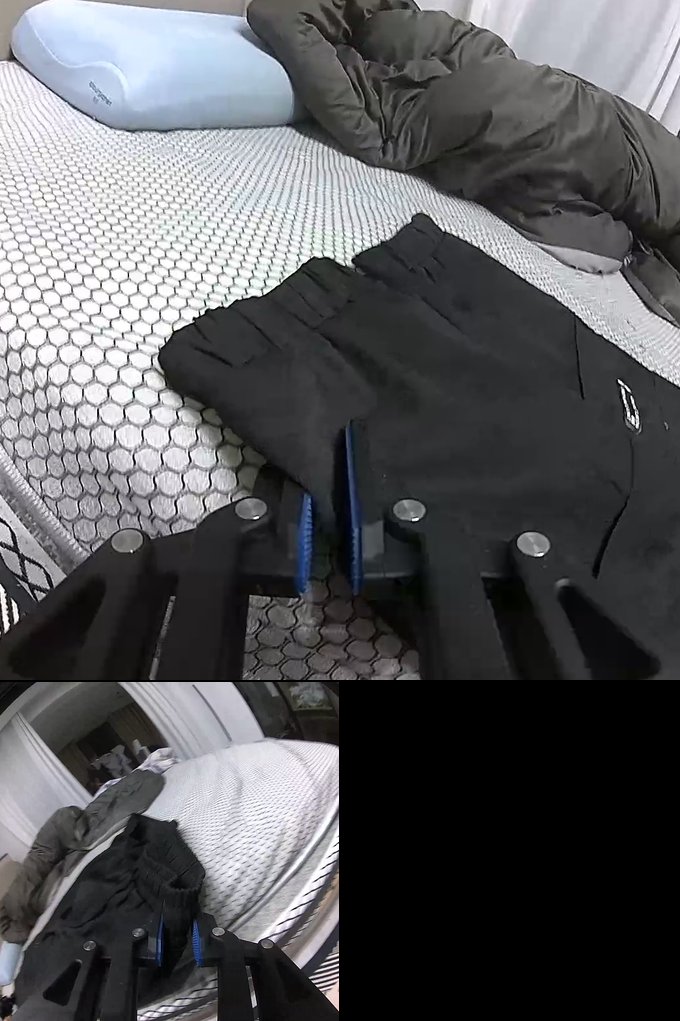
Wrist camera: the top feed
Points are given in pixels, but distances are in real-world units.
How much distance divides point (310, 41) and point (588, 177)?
50.9cm

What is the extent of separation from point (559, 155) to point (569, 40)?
1553 millimetres

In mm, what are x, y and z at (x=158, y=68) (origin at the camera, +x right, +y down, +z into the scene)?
(-201, -303, 342)

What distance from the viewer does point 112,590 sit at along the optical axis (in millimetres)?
53

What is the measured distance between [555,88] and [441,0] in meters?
1.40

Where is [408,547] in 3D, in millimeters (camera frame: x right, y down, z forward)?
(14, 42, 74)

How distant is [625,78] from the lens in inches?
49.36

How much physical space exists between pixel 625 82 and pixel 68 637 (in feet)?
7.44

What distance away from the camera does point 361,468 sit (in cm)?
9.9

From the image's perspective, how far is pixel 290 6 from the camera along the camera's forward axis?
18.82 inches

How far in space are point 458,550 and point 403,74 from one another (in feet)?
2.20

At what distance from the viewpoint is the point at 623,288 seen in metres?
0.66

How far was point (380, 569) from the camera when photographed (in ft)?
0.22

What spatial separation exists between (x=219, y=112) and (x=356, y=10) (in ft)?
1.21

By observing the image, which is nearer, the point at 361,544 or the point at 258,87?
the point at 361,544

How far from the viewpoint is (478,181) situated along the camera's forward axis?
0.57m

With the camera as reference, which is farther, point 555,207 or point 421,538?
point 555,207

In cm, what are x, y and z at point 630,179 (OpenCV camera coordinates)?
(56.7, -31.1, 59.2)

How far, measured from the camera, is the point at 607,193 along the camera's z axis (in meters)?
0.59

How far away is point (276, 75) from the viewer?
49.8cm

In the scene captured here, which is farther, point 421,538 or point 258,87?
point 258,87
